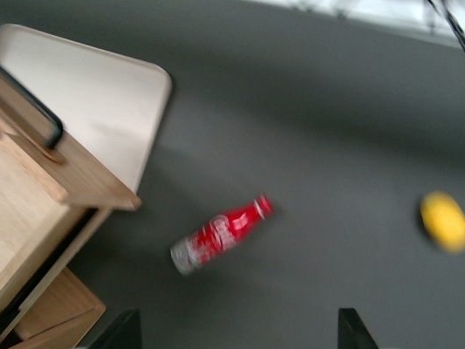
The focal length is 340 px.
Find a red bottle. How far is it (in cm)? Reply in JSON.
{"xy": [220, 236], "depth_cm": 55.0}
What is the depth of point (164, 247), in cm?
61.4
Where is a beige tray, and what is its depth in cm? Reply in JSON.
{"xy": [95, 95], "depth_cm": 62.5}
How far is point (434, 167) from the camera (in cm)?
54.3
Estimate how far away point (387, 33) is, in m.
0.551
